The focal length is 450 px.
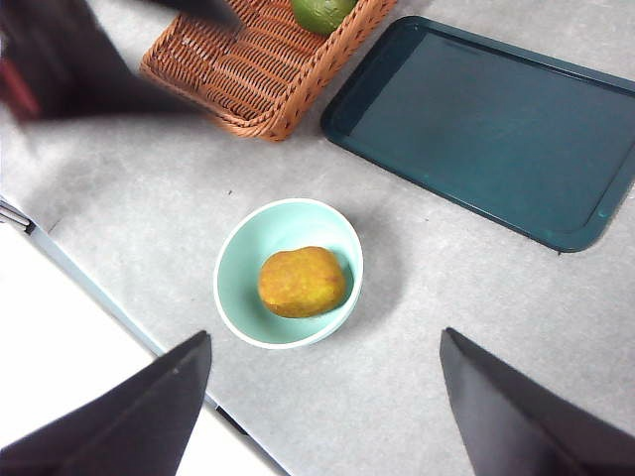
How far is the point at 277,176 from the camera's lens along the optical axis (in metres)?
0.445

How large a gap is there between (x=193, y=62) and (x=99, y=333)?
0.306m

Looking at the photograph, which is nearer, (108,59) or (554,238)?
(108,59)

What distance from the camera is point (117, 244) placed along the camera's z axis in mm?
465

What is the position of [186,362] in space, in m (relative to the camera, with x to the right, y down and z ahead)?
(-0.032, 0.029, 0.103)

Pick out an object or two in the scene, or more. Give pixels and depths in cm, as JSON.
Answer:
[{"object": "fruit", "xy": [302, 282], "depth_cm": 34.5}]

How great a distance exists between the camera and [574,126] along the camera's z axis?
0.376m

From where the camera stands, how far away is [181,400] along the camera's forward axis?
101 millimetres

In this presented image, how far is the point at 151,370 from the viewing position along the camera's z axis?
0.097 m

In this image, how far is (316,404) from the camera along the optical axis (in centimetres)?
34.9

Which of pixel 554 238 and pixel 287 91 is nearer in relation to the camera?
pixel 554 238

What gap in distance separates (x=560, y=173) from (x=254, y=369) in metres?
0.298

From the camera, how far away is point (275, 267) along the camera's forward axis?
35.6 centimetres

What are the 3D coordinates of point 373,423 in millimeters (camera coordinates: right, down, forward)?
(36, 139, 332)

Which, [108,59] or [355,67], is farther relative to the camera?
[355,67]

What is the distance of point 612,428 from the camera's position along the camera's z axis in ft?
0.243

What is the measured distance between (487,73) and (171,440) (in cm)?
42.1

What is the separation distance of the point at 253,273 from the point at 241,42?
29.3cm
